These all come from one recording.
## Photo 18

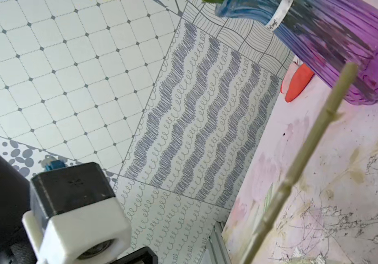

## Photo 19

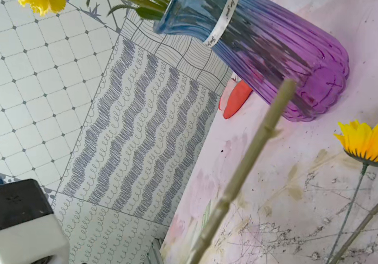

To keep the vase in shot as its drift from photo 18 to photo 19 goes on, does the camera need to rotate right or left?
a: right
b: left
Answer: b
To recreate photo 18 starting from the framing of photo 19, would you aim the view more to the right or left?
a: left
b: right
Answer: a
